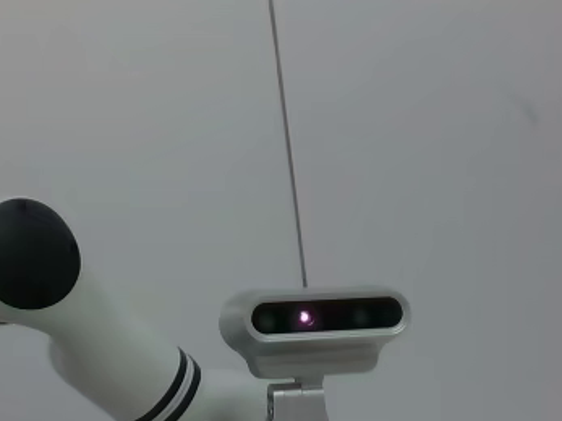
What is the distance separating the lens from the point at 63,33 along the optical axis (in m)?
0.872

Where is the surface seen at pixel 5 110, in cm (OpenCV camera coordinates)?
(-24.2, -8.8, 86.1)

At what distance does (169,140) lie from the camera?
872mm

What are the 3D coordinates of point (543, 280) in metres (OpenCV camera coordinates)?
(0.235, 0.064, 0.889)

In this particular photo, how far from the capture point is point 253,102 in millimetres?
880

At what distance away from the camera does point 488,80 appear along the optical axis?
0.899m

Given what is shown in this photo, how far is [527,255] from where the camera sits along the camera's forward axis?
890 millimetres

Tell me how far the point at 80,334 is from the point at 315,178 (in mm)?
401

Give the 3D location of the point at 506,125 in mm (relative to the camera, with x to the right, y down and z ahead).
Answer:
(202, -76, 897)

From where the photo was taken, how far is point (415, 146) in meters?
0.889

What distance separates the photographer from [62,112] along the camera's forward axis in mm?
866

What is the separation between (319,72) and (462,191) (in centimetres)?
16.7

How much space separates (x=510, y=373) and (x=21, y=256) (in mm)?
538

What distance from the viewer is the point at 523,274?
88.8cm

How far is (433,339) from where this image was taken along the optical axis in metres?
0.877

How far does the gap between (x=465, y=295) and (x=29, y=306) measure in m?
0.495

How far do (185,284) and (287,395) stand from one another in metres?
0.386

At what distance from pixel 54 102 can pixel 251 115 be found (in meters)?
0.175
